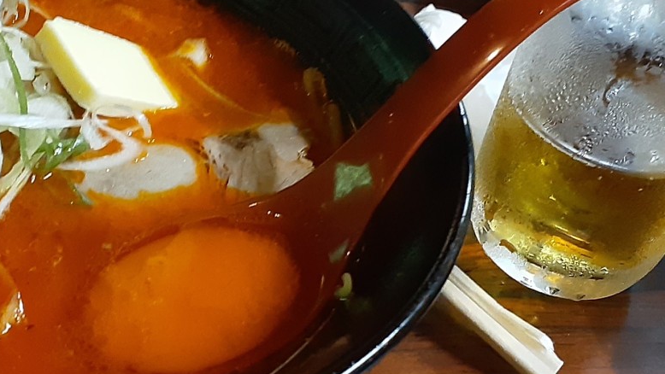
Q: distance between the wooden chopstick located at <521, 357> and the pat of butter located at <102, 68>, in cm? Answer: 14.6 cm.
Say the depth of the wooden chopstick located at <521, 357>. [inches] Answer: 14.3 in.
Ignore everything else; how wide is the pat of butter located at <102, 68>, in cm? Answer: 2.3 cm.
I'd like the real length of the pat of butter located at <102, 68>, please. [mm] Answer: 46 mm.
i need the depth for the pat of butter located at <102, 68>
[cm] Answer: 39.9 cm.
